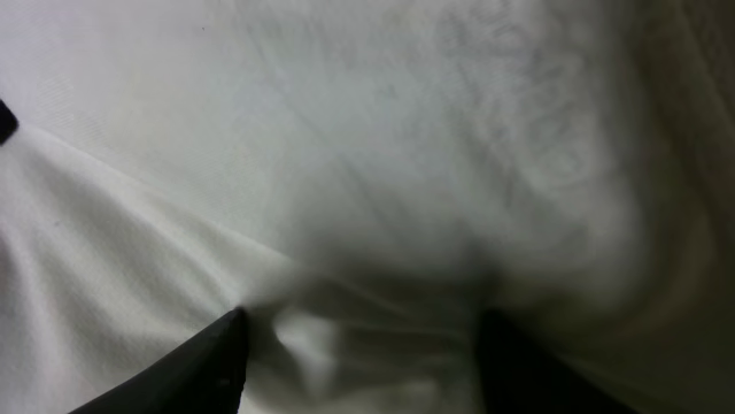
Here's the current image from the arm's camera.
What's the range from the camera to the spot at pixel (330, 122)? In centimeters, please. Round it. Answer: Estimated at 9 cm.
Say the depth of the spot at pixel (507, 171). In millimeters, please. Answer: 84 mm or so.
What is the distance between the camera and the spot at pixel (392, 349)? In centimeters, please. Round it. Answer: Roughly 10 cm.
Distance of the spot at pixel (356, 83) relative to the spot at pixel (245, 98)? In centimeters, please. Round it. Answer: Roughly 3 cm.
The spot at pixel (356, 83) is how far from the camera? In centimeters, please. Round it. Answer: Close to 9 cm.
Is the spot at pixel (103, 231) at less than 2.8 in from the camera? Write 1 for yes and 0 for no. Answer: 0
